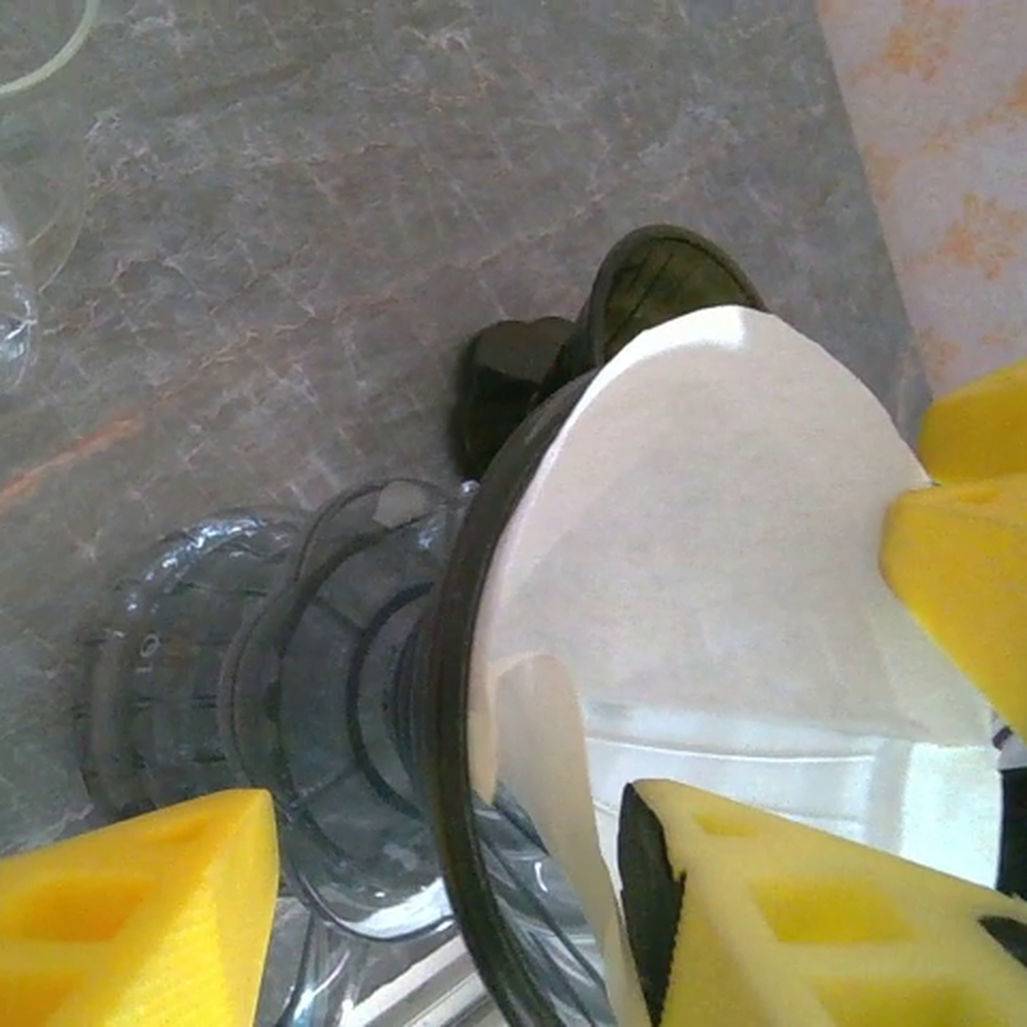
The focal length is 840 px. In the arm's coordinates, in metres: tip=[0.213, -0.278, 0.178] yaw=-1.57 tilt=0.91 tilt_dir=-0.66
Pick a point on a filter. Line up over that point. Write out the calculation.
Filter: at (726, 538)
Going straight down, the gripper lands at: (447, 827)
Error right in the picture ≈ 0.059 m
Error up in the picture ≈ 0.040 m
Picture right, in the arm's axes = (cos(yaw), sin(yaw)) = (cos(-1.57), sin(-1.57)) = (0.001, -1.000)
Picture up, in the arm's axes = (-sin(yaw), cos(yaw)) = (1.000, 0.001)
Move = error right * picture right + error up * picture up = 0.059 * (0.001, -1.000) + 0.040 * (1.000, 0.001) = (0.040, -0.059) m
New position = tip + move = (0.213, -0.278) + (0.040, -0.059) = (0.253, -0.337) m
Distance to move = sqrt(0.040^2 + (-0.059)^2) = 0.071 m
Lined up already (within 0.02 m)? 0.071 >= 0.02, so no
